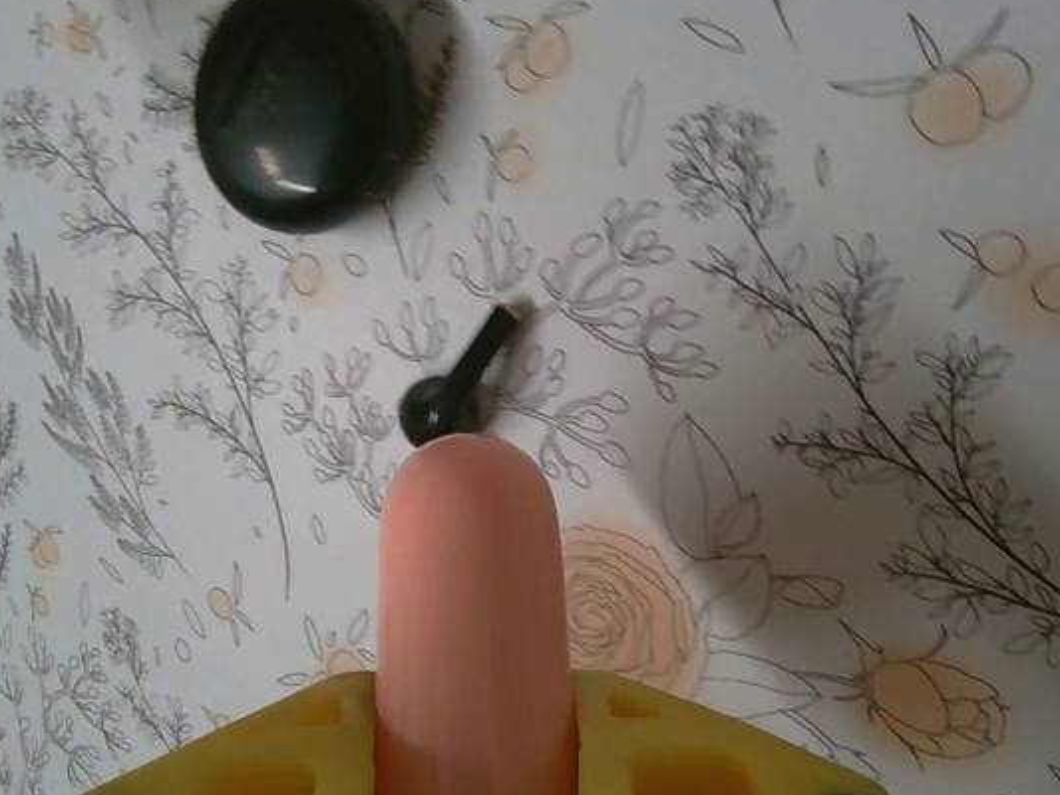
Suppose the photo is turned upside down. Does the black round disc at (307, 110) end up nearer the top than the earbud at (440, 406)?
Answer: no
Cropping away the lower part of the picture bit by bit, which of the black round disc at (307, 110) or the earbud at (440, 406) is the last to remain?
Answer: the black round disc
